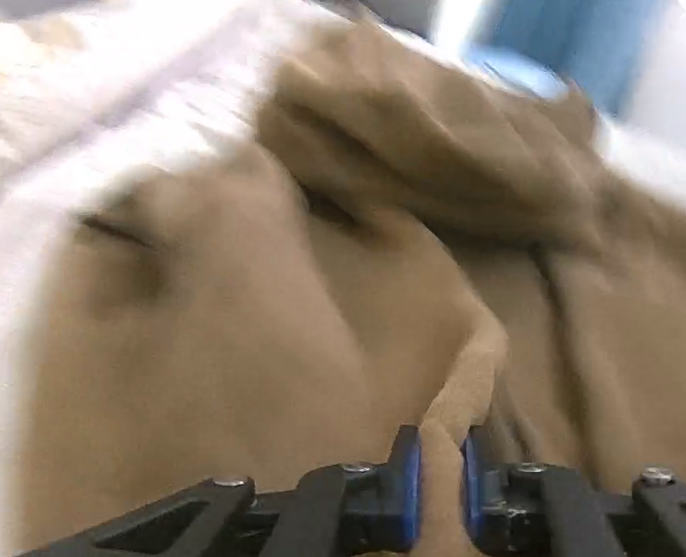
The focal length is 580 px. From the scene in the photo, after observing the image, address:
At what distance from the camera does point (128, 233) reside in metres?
0.34

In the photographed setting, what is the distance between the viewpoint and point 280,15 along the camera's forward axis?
814 millimetres

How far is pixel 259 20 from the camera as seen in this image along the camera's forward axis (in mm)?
779

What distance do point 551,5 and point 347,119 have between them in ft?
6.71

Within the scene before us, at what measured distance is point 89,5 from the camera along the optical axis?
65.0 cm

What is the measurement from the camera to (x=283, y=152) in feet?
1.42

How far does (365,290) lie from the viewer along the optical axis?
0.36m

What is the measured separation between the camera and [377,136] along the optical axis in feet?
1.29

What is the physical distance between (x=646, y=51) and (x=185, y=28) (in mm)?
2080

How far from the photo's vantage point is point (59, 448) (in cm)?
22.1

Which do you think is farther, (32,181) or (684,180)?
(684,180)

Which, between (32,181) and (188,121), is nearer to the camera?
(32,181)

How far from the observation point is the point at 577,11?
1.99 m

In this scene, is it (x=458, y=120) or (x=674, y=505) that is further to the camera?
(x=458, y=120)

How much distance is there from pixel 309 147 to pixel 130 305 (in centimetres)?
18.7

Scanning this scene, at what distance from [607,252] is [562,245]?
42 mm

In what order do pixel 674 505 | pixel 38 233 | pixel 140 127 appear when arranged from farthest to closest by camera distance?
pixel 140 127 → pixel 38 233 → pixel 674 505

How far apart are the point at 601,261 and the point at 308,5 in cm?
64.6

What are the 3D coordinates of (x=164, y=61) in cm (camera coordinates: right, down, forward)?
(-19.4, -22.6, 56.4)

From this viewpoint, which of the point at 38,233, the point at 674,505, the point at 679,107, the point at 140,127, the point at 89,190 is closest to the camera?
the point at 674,505

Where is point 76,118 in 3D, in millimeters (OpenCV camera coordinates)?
(-239, -140, 461)

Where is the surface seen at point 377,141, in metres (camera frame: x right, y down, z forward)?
(0.022, -0.094, 0.394)

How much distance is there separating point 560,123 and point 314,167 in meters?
0.27
